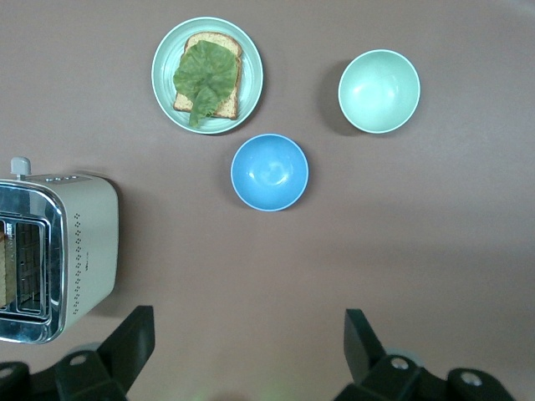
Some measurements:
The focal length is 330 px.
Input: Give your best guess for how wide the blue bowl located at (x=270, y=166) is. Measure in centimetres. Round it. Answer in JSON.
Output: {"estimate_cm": 14}
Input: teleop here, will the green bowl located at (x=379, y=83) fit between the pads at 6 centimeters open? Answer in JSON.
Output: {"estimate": false}
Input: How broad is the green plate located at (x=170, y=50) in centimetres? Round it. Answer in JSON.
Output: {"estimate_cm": 20}
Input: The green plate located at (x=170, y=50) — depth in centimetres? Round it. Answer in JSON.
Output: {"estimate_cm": 58}
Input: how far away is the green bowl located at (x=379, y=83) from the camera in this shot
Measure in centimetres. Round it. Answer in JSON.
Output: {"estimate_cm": 57}
